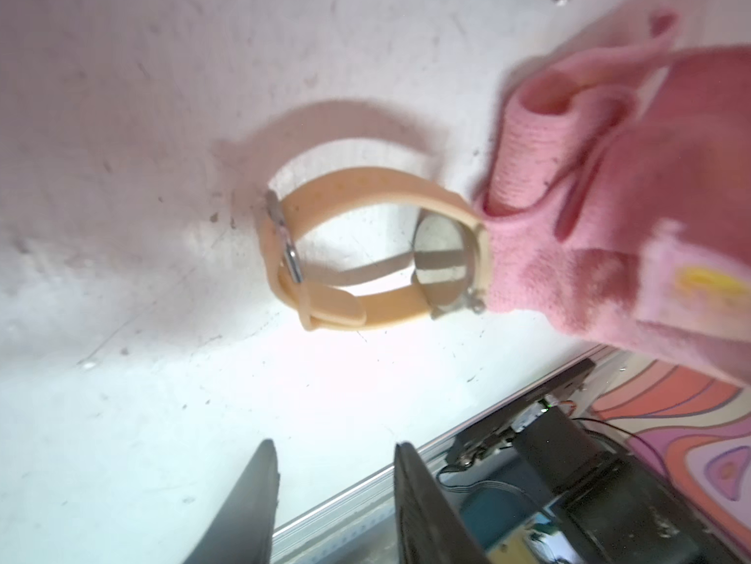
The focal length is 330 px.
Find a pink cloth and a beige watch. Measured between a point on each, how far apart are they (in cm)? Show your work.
Pink cloth: at (642, 214), depth: about 10.2 cm
Beige watch: at (449, 283), depth: about 10.6 cm
Difference in the image plane: about 6.2 cm
Depth difference = 10.6 - 10.2 = 0.4 cm
Total distance = sqrt(difference in the image plane^2 + depth difference^2) = sqrt(6.2^2 + 0.4^2) = 6.2 cm
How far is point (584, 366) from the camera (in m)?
0.362
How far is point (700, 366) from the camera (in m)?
0.113
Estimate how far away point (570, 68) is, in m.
0.099
